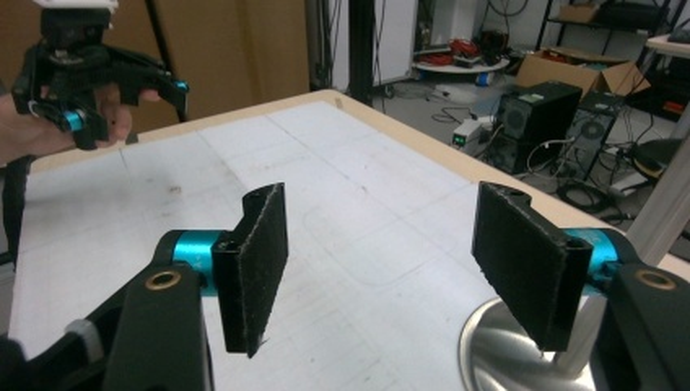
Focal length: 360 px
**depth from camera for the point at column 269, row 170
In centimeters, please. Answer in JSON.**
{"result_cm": 51.1}

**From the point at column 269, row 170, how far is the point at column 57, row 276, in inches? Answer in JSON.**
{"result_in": 10.5}

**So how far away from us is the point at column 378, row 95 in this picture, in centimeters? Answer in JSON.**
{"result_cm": 265.3}

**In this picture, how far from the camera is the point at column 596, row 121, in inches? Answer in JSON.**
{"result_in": 59.1}

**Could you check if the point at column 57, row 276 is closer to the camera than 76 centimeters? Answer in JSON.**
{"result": true}

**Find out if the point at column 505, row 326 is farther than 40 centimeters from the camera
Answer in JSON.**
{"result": false}

